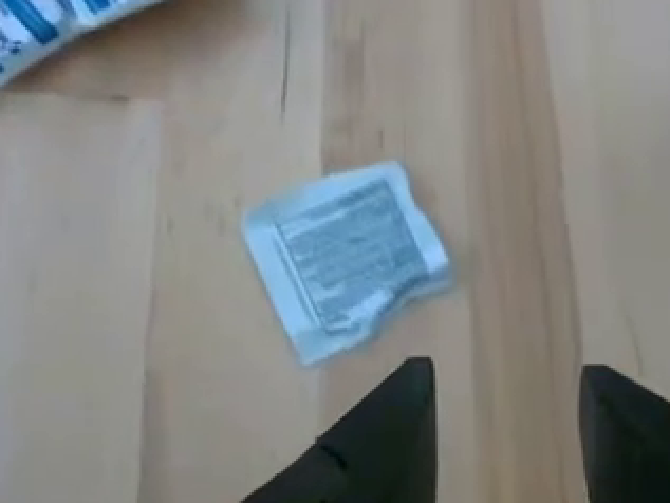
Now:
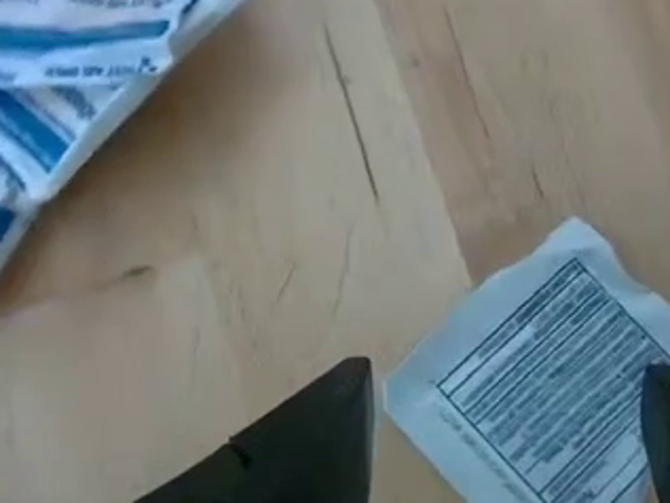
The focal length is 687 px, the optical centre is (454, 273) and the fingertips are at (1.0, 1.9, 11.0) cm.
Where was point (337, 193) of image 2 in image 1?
[259, 99]
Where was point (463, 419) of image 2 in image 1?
[286, 249]
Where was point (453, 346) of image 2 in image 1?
[296, 206]
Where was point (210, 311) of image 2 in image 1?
[155, 136]
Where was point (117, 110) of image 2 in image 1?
out of view
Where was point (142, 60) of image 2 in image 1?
out of view
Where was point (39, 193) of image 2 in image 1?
[84, 23]
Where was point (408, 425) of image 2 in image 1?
[252, 243]
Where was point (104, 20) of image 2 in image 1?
out of view
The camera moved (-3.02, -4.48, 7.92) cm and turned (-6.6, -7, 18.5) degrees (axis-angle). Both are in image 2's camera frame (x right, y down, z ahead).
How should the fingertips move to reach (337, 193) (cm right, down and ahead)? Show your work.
Same point in image 1: (259, 99)
Lens distortion: small
With the camera's turn undone = (259, 99) rotated by (6.6, 7, -18.5) degrees = (284, 79)
Shift in y = 79 - 193 = -114 px
Pixels from centre = 79 - 273 = -194 px
Depth = (focal length * move down - pixels from centre * move ahead) / shift = (687 * (-4.48) - (-194) * 7.92) / (-114) = (-3077.76 - (-1536.48)) / (-114) = -1541.28 / (-114) = 13.5 cm
Right of the camera = (x - centre x) * depth / focal length = (337 - 454) * 13.5 / 687 = -2.3 cm
Down from the camera = (y - centre y) * depth / focal length = (193 - 273) * 13.5 / 687 = -1.6 cm
From the fingertips = (right, down, depth) - fingertips = (-2.3, -1.6, 13.5) - (1.0, 1.9, 11.0) = (-3.3, -3.5, 2.5) cm
Between the fingers? no
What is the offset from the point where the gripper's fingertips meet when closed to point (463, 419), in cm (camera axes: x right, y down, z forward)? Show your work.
Same point in image 1: (286, 249)
Lens distortion: small
With the camera's turn undone = (286, 249) rotated by (6.6, 7, -18.5) degrees = (359, 212)
Shift in y = 212 - 419 = -207 px
Pixels from centre = 212 - 273 = -61 px
Depth = (focal length * move down - pixels from centre * move ahead) / shift = (687 * (-4.48) - (-61) * 7.92) / (-207) = (-3077.76 - (-483.12)) / (-207) = -2594.64 / (-207) = 12.5 cm
Right of the camera = (x - centre x) * depth / focal length = (463 - 454) * 12.5 / 687 = 0.2 cm
Down from the camera = (y - centre y) * depth / focal length = (419 - 273) * 12.5 / 687 = 2.7 cm
From the fingertips = (right, down, depth) - fingertips = (0.2, 2.7, 12.5) - (1.0, 1.9, 11.0) = (-0.8, 0.8, 1.5) cm
Between the fingers? maybe
